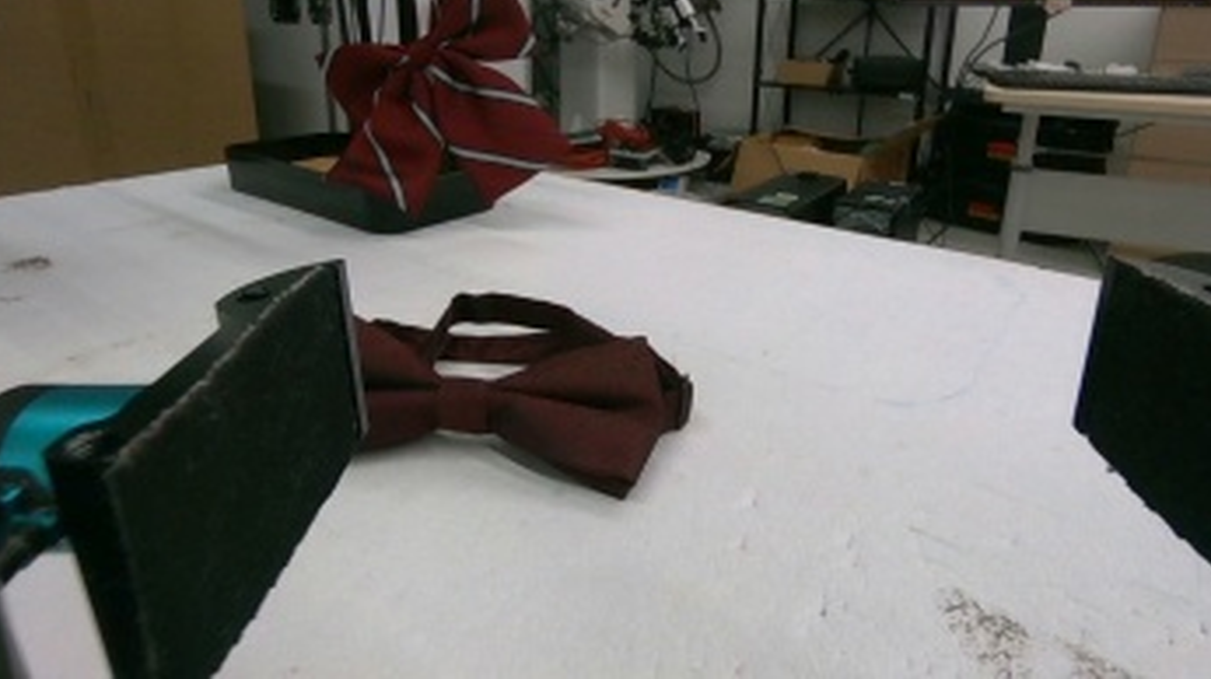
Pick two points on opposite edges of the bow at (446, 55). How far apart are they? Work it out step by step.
True span ≈ 12.9 cm
Edges: (330, 91), (531, 30)
Span in pixels = √((531 − 330)² + (91 − 30)²) = 210 px
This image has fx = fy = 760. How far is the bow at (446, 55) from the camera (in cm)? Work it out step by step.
Depth = focal length × true span / span in pixels = 760 × 12.9 / 210 = 46.7 cm
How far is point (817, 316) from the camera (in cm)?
35.2
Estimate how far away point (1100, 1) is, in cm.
154.0
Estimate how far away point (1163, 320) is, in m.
0.07
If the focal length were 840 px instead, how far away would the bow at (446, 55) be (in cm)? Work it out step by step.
Depth = focal length × true span / span in pixels = 840 × 12.9 / 210 = 51.6 cm
